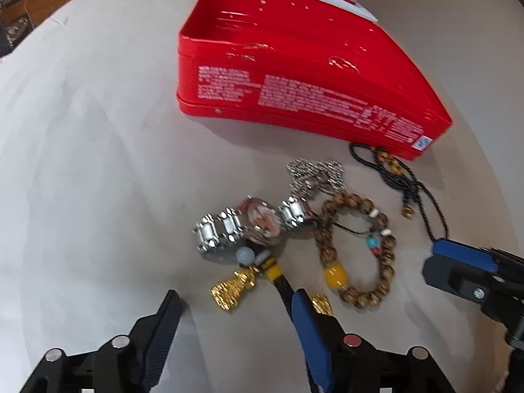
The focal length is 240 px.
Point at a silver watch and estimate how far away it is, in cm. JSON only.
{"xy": [257, 221], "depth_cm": 13.3}
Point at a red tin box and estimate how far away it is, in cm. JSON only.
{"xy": [279, 57], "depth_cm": 11.9}
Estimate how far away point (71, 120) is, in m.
0.153
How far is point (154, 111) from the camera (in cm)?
16.6
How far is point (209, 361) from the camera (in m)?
0.114
